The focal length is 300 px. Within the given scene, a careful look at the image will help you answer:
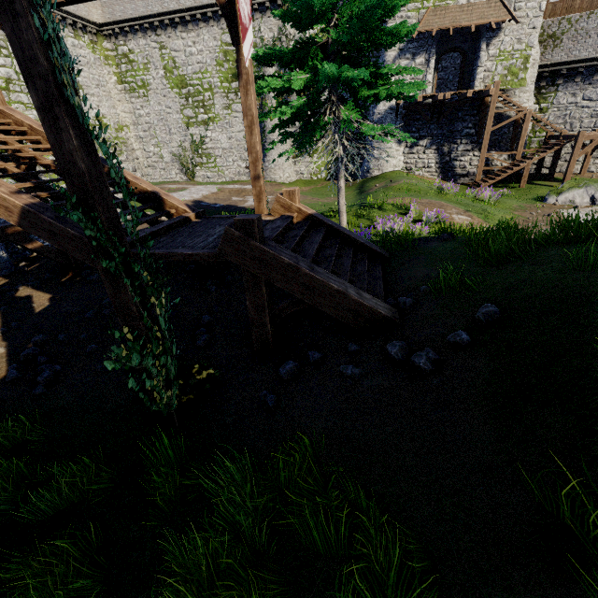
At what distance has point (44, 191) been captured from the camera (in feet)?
20.9

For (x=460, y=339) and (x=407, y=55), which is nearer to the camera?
(x=460, y=339)

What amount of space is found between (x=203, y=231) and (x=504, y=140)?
25459 mm

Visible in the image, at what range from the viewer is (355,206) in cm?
1489

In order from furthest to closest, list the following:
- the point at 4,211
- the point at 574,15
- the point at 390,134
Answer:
the point at 574,15 → the point at 390,134 → the point at 4,211

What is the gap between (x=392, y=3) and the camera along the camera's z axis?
7.52m

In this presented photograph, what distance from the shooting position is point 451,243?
715 cm

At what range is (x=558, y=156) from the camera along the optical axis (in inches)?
813

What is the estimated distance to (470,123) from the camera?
22.3 metres

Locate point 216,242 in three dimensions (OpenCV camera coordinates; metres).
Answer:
(-1.62, -1.10, 5.84)

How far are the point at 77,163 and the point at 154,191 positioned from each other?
17.0ft

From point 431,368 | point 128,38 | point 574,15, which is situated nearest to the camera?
point 431,368

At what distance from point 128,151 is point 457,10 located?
30028 mm

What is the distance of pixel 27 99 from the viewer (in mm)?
14336

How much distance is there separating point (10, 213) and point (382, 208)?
1312 cm

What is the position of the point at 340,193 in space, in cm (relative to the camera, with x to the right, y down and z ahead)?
(148, -375, 1067)

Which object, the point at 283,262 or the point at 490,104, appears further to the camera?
the point at 490,104

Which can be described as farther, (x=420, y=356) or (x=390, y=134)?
(x=390, y=134)

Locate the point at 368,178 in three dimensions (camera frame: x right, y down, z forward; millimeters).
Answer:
(5693, -9819, 24453)

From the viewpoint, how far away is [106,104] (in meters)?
28.2

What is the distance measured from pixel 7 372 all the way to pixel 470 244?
1063cm

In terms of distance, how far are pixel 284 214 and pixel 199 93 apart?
28207mm

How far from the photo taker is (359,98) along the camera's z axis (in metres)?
9.46
